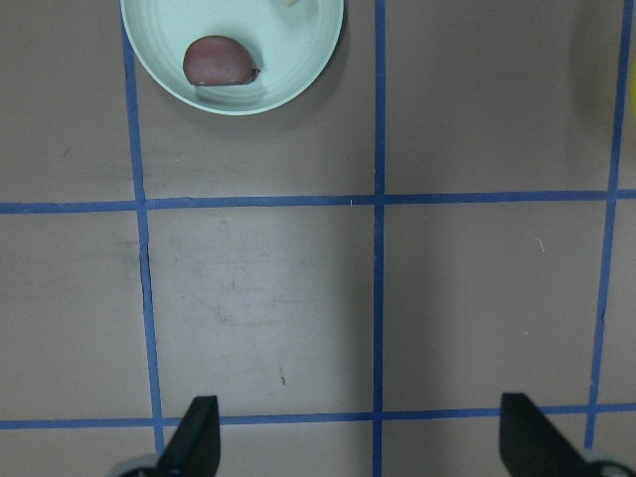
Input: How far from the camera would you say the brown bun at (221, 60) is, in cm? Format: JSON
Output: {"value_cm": 40.5}
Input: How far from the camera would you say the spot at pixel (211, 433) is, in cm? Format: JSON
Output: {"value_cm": 13.6}
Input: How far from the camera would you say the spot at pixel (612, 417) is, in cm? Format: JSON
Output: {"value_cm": 51.7}
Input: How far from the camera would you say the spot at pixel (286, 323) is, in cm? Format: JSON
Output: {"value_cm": 49.0}
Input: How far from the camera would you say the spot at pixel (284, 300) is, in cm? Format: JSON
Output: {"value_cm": 48.6}
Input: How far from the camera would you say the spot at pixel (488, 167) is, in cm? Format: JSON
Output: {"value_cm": 46.8}
